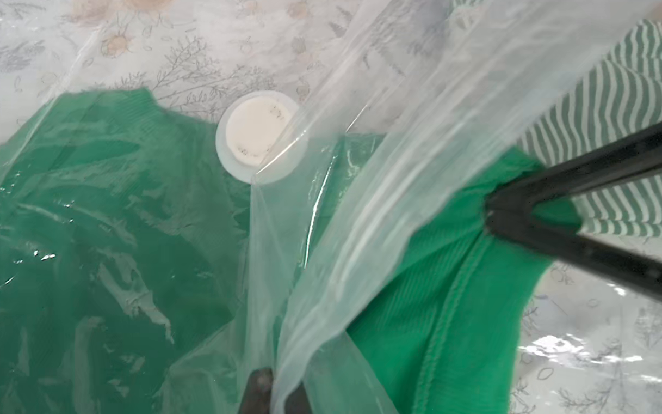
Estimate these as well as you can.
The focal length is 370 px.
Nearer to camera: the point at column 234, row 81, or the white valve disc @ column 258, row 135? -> white valve disc @ column 258, row 135
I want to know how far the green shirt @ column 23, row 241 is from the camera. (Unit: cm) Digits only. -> 15.8
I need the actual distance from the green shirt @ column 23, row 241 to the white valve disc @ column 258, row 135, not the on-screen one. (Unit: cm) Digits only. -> 13.0
